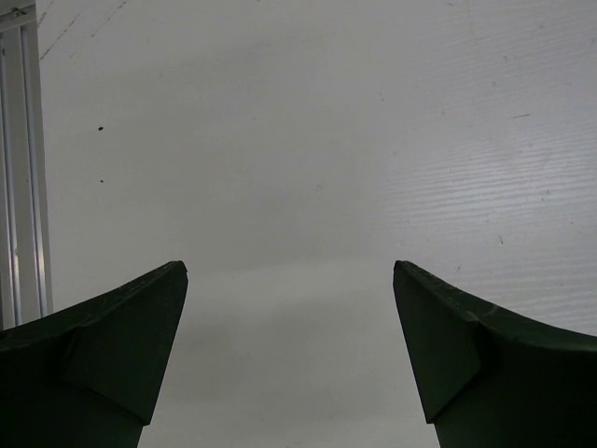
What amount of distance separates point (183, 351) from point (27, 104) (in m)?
0.30

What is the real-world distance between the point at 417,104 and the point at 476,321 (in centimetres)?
22.3

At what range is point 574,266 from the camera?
0.24 m

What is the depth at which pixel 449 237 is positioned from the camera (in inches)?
10.09

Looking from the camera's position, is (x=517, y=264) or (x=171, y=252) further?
(x=171, y=252)

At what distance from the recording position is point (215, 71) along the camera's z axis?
1.001 feet

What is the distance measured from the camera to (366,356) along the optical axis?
261 mm

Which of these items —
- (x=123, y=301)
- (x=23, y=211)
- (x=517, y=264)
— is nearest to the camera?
(x=123, y=301)

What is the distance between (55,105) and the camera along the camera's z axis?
336 millimetres

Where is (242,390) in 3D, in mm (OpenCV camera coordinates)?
(-44, 123, 278)

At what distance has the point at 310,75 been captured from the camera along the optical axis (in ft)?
0.94

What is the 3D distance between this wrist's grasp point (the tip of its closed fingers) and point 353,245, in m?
0.13

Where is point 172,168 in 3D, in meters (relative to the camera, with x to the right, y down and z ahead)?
(-0.109, -0.051, 0.306)

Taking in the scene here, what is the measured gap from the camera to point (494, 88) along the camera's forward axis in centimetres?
25.8

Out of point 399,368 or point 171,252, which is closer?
point 399,368

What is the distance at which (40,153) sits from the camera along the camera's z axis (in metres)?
0.35

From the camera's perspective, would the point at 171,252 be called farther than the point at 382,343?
Yes

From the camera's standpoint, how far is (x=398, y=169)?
0.878ft

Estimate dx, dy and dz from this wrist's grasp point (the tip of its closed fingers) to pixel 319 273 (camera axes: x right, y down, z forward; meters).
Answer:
(0.020, 0.016, 0.124)

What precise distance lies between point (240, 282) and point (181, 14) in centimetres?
23.9

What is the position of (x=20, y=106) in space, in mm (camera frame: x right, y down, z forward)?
(-282, -123, 363)

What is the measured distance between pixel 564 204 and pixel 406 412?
0.18 m

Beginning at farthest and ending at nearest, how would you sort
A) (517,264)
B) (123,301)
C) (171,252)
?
(171,252) > (517,264) > (123,301)

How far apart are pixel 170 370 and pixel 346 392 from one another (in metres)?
0.14

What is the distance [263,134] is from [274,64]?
2.31 inches

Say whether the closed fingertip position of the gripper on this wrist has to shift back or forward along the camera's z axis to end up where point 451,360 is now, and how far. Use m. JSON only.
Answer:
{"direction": "back", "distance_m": 0.059}

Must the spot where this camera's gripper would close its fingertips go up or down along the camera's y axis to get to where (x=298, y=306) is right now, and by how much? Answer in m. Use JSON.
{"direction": "down", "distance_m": 0.042}
